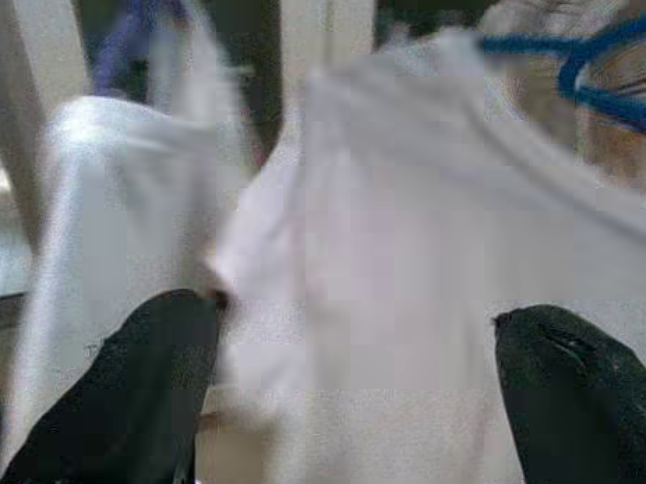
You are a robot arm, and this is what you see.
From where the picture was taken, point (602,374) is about 7 cm away.
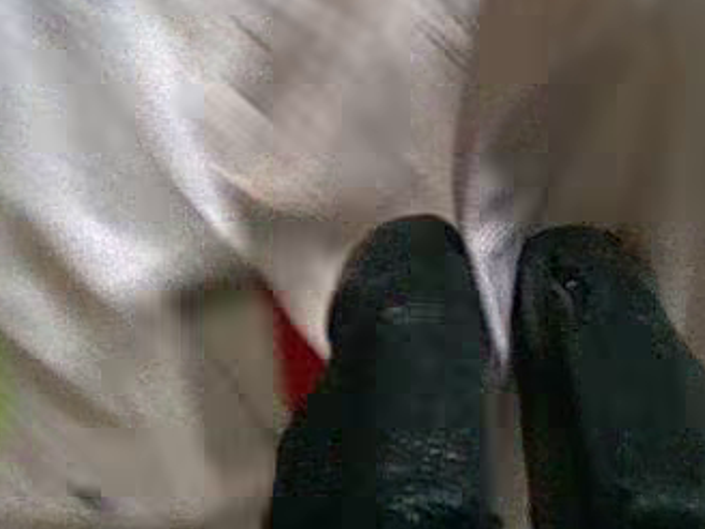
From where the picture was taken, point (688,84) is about 8 cm away.
